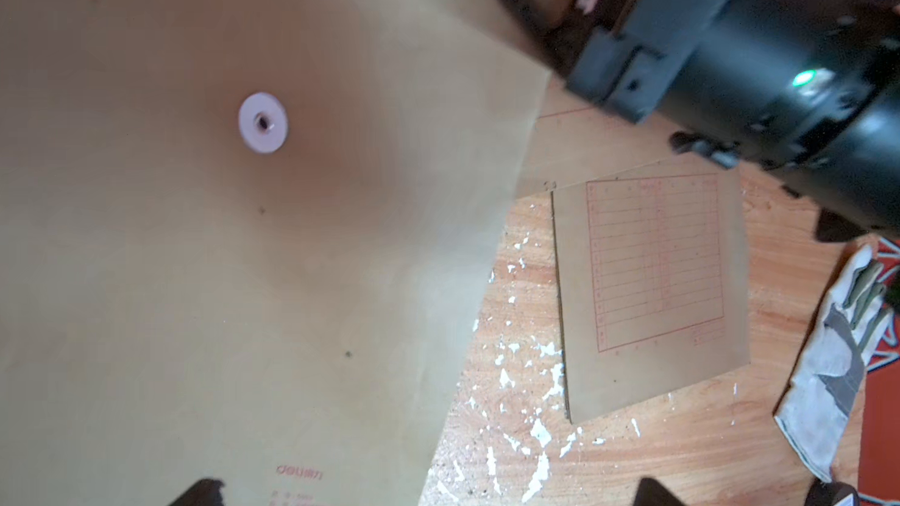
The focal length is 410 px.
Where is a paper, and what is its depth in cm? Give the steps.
Position in the image: (651, 237)
Edge pixels: (645, 168), (661, 392)
Size in the image = sqrt((661 - 645)**2 + (392 - 168)**2) = 225 px
Physical size ~ 19.3 cm
Depth = focal length * physical size / size in the image = 410 * 19.3 / 225 = 35.2 cm
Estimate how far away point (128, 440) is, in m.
0.21
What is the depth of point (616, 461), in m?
0.36
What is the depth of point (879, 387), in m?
0.60
